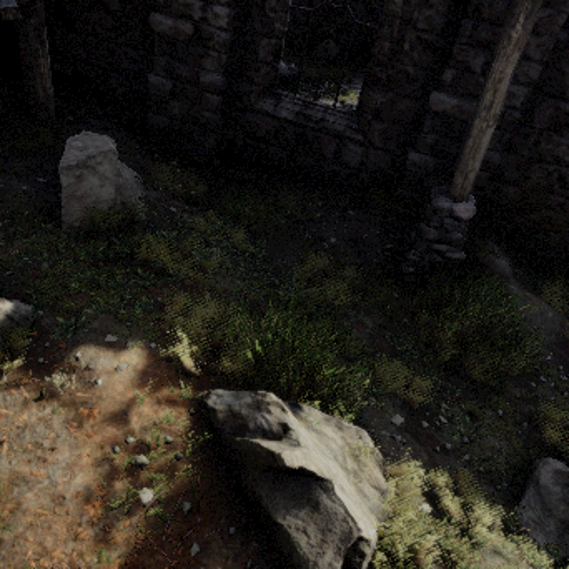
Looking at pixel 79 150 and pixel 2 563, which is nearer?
pixel 2 563

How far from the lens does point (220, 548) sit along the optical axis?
3.79 m

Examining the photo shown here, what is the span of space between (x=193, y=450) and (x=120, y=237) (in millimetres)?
3078

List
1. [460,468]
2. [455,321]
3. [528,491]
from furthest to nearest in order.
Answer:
[455,321] → [528,491] → [460,468]

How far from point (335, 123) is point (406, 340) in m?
4.28

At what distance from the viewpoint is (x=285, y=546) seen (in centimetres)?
373

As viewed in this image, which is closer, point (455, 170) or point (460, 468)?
point (460, 468)

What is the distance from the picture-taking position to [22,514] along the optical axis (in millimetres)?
3671

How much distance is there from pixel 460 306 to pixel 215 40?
567cm

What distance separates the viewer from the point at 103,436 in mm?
4271

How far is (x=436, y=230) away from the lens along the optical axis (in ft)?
26.0

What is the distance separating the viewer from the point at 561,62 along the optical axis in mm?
8460

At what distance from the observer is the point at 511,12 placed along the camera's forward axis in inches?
257

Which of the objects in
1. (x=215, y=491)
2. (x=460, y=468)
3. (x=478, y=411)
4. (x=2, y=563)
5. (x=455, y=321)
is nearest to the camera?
(x=2, y=563)

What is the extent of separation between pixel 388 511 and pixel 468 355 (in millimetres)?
3129

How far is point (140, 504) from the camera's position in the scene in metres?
3.92

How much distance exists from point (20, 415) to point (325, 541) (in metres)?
2.66

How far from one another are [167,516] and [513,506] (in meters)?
3.62

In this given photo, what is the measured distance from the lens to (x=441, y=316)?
736 cm

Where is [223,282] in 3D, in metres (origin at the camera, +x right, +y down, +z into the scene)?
(-0.78, -0.01, 6.57)

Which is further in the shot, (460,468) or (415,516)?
(460,468)

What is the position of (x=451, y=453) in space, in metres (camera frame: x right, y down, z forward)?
(1.77, 1.84, 5.82)

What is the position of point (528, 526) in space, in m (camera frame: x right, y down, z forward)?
(2.31, 2.34, 5.23)
